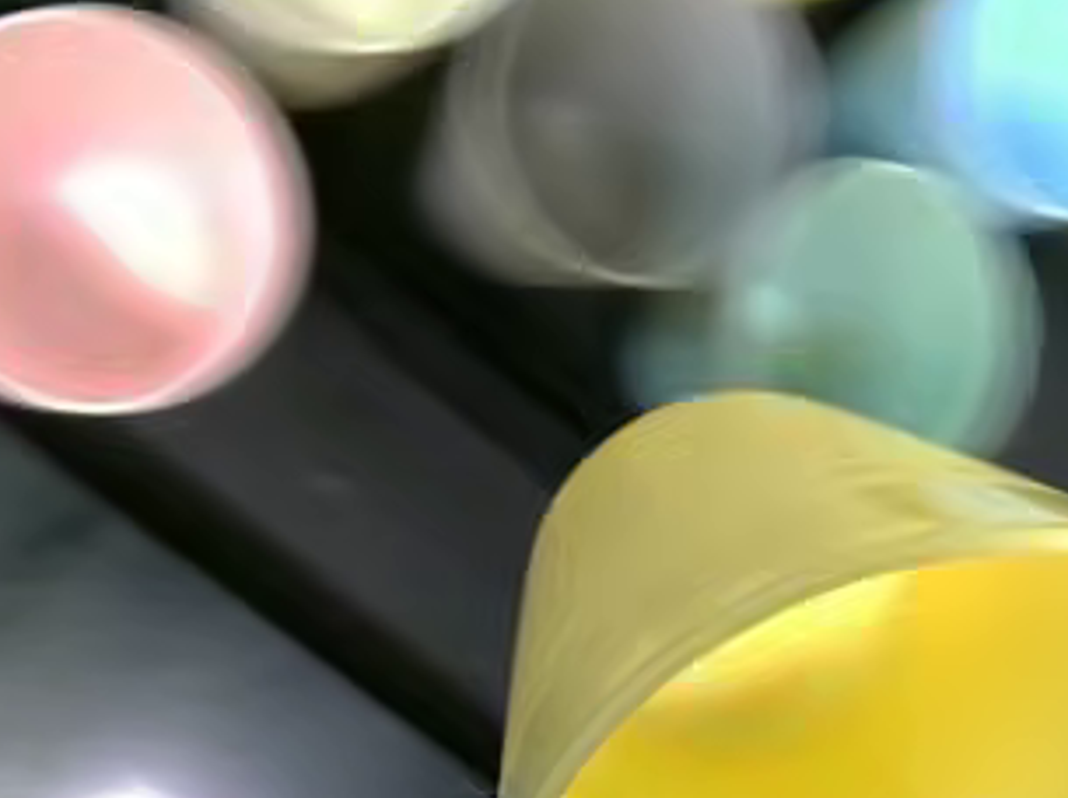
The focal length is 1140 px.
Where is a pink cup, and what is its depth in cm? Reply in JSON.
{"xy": [85, 211], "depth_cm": 24.1}
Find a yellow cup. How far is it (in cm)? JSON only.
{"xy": [1003, 775], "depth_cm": 12.8}
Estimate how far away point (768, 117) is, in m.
0.261
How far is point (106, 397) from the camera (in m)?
0.217
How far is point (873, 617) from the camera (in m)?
0.146
